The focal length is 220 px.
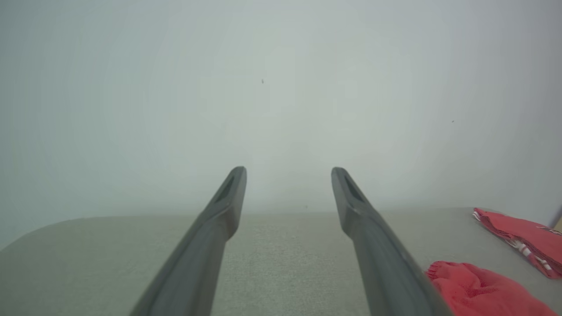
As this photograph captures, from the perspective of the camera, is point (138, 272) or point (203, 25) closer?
point (138, 272)

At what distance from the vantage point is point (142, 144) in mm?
481

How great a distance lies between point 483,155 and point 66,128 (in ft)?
3.876

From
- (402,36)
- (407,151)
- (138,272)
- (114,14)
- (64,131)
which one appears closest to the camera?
(138,272)

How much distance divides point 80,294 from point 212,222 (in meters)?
0.289

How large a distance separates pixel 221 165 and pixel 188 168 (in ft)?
0.260

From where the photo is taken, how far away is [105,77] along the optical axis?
42.1 cm

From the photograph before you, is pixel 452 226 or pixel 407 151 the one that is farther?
pixel 407 151

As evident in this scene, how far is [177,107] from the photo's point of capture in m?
0.470

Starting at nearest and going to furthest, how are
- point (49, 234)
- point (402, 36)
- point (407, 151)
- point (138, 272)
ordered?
point (138, 272)
point (49, 234)
point (402, 36)
point (407, 151)

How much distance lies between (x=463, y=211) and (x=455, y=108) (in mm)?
300

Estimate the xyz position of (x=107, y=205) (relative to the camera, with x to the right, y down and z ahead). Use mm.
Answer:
(-431, 95, 513)

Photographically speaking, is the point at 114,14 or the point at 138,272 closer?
the point at 138,272

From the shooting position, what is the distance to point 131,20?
0.394m

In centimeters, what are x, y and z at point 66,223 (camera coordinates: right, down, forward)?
(-38.5, 10.1, 36.3)

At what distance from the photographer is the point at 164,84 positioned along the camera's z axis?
449 millimetres

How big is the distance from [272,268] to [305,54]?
1.466 feet

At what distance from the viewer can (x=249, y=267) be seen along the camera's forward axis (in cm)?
29.3

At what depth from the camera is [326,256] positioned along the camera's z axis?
324 mm

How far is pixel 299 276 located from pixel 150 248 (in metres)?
0.220

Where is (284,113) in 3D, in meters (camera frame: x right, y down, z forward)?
(0.009, -0.133, 0.522)

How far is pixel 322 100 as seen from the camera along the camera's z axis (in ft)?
1.733

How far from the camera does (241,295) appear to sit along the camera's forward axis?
0.825 feet
